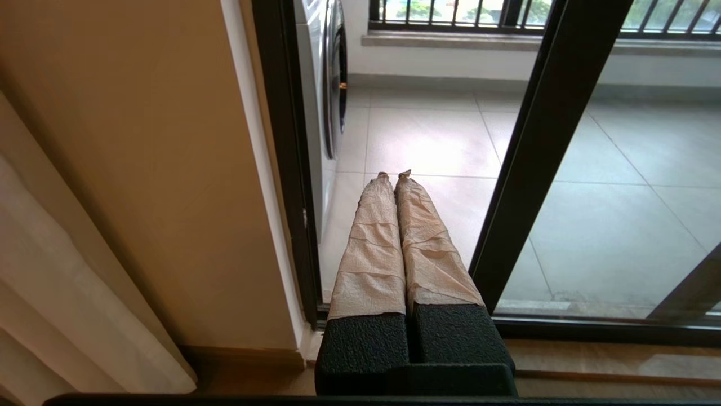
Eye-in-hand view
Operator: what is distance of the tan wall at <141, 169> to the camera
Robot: around 0.644 meters
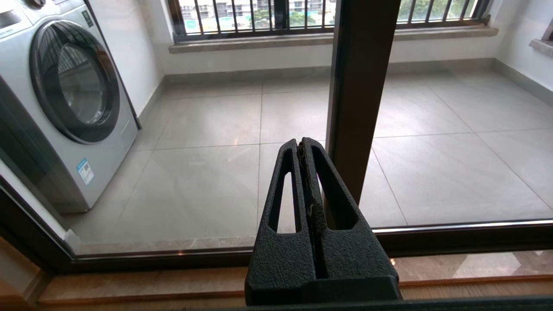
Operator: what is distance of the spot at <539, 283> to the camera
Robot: around 0.733 meters
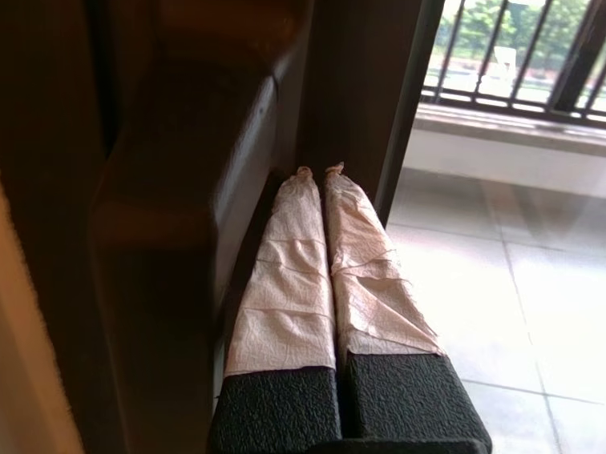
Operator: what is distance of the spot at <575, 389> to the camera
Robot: around 1.546 meters
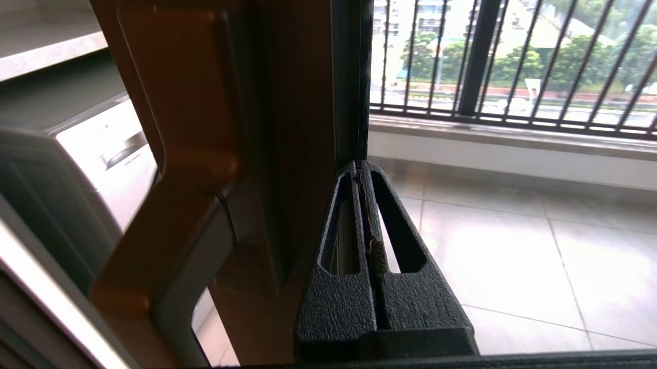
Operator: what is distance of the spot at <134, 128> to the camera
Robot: around 0.743 meters
